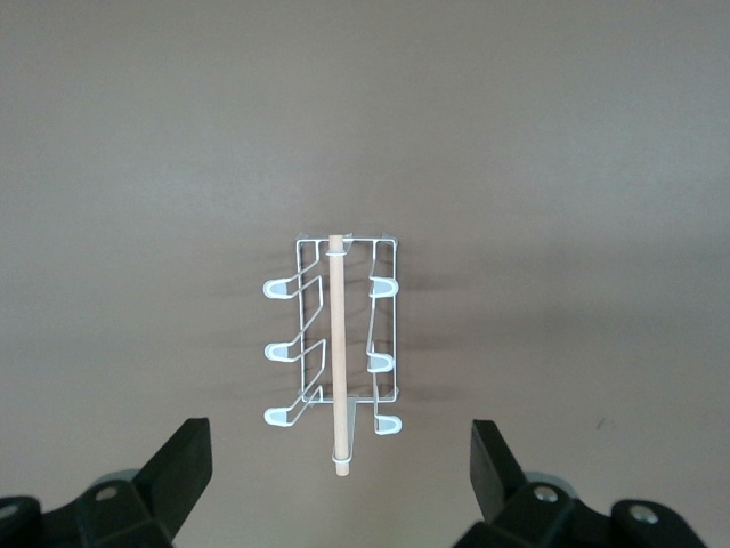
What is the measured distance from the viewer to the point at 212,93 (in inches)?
22.66

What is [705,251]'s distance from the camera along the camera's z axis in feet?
1.949

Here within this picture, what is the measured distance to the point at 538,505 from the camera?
10.1 centimetres

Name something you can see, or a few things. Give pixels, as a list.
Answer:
- holder (351, 425)

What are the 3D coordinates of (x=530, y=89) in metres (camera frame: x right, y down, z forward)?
(0.210, -0.245, 0.568)

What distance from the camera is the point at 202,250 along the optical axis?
1.982 feet

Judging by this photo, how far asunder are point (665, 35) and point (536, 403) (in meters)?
0.510

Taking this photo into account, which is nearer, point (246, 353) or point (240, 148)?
point (240, 148)

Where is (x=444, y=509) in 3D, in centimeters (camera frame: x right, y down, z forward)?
(11.2, 34.3, 65.3)

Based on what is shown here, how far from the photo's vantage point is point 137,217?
0.599 meters

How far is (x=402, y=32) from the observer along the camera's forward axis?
22.10 inches

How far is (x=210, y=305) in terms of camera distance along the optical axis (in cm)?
61.5

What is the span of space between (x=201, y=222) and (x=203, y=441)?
1.644 feet

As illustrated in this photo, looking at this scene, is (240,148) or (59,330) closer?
(240,148)

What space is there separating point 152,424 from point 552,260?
61.4 centimetres

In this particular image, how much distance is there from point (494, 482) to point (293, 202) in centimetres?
51.5

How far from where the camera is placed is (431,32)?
1.840ft
